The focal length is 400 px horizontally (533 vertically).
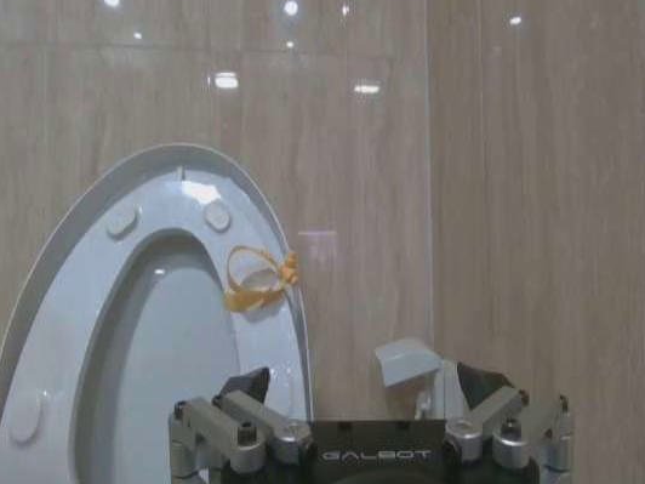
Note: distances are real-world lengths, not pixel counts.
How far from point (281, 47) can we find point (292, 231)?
0.304 metres

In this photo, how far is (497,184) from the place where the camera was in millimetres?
643

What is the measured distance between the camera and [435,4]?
0.890 m

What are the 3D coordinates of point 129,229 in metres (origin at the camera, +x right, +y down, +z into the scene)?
(-0.264, -0.012, 0.559)

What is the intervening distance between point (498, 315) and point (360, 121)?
1.437 feet

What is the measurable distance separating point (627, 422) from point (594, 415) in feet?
0.153

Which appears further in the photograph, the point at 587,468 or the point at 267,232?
the point at 267,232

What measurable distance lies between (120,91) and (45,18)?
17.5 cm

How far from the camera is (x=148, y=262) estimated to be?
571 millimetres

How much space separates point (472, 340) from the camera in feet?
2.379

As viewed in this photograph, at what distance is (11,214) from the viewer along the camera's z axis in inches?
31.55

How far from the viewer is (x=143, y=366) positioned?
21.98 inches

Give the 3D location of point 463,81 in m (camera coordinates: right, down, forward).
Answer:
(0.281, -0.238, 0.767)

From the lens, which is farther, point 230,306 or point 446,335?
point 446,335

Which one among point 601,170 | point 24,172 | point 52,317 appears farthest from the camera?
point 24,172

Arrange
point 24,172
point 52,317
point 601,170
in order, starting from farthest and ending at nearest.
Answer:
1. point 24,172
2. point 52,317
3. point 601,170

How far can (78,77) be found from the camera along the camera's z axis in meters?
0.834

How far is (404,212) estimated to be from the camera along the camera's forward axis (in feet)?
2.873

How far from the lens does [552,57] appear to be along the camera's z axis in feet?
1.632

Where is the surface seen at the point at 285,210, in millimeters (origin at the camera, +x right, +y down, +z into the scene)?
(-77, -51, 853)

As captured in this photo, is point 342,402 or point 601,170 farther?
point 342,402

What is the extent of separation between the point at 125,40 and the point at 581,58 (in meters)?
0.828

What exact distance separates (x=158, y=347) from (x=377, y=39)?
67.3 cm
